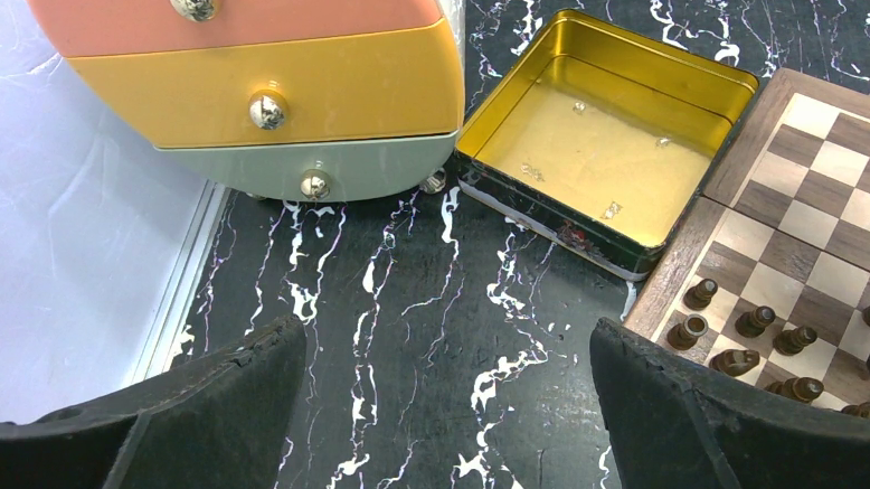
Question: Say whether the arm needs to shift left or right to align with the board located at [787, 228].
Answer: Right

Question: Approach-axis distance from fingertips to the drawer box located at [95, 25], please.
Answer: Around 17.0 cm

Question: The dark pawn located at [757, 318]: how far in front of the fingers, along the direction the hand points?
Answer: Around 7.9 cm

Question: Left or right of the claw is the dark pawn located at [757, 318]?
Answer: Right

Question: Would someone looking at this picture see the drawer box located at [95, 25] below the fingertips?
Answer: No

